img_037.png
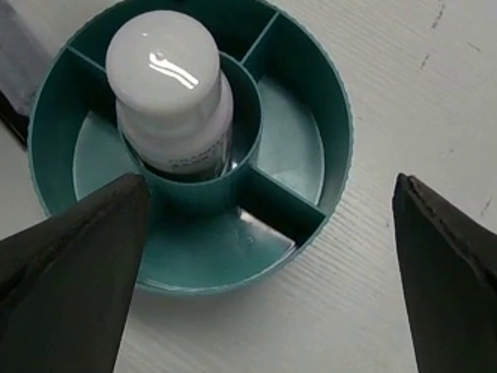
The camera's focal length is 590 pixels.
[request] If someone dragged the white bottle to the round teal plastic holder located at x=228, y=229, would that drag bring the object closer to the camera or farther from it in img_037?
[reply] Farther.
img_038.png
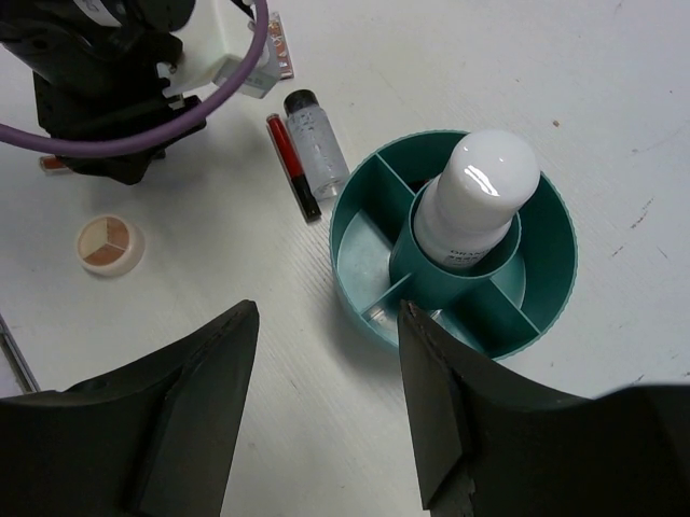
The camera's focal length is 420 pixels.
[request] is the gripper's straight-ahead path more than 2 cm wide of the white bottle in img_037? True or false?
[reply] True.
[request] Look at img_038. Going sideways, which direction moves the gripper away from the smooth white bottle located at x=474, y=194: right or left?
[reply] Left.
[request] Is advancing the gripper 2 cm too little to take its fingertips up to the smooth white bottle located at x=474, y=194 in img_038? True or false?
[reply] True.
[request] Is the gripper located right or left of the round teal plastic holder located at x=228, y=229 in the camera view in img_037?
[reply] Right.
